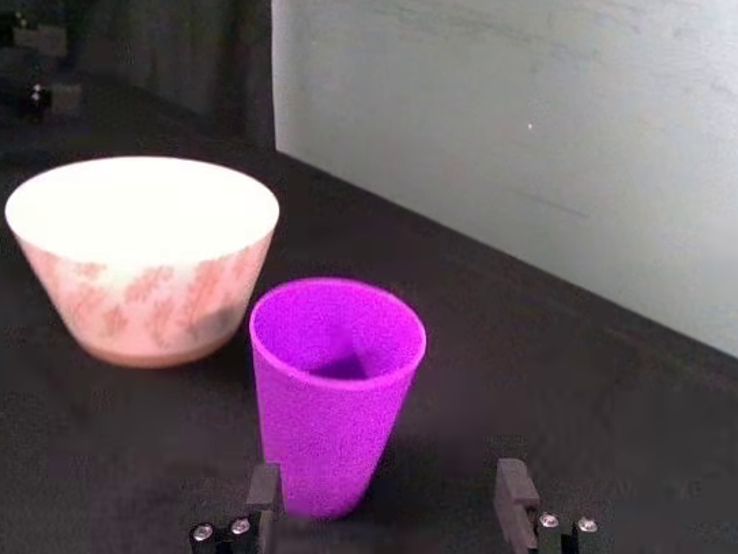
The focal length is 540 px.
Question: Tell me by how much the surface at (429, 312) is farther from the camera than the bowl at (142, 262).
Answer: 0.150 metres.

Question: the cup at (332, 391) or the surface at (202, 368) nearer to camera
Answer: The cup at (332, 391).

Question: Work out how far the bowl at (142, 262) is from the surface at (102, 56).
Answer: 0.775 metres.

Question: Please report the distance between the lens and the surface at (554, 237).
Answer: 0.748 metres.

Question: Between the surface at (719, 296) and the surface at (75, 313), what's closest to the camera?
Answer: The surface at (75, 313).

